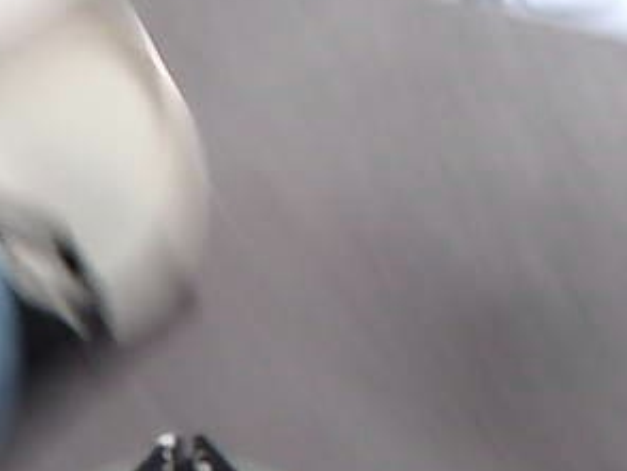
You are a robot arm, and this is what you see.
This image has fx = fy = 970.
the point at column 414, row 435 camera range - 58.3 cm.
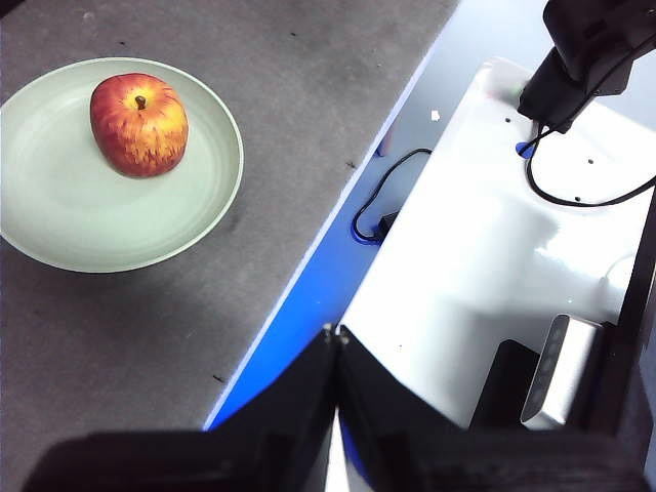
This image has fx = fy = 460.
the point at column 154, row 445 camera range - 5.5 cm.
